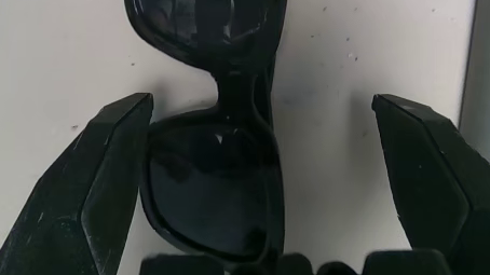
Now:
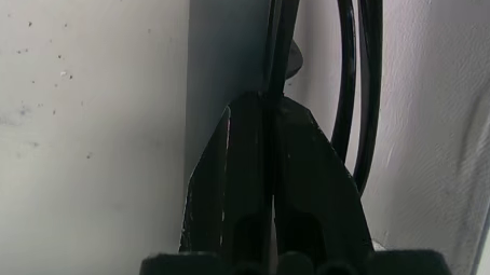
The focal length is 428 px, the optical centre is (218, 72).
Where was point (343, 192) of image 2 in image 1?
on the gripper
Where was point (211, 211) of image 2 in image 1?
on the gripper
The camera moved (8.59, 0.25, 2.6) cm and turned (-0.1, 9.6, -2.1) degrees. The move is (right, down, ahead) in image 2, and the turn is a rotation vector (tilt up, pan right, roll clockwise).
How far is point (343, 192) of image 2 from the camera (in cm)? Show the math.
Match in image 1: it moves with the camera, so can't triangulate
Depth ≈ 8.5 cm
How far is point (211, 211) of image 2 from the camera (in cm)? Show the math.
Match in image 1: it moves with the camera, so can't triangulate
Depth ≈ 8.2 cm
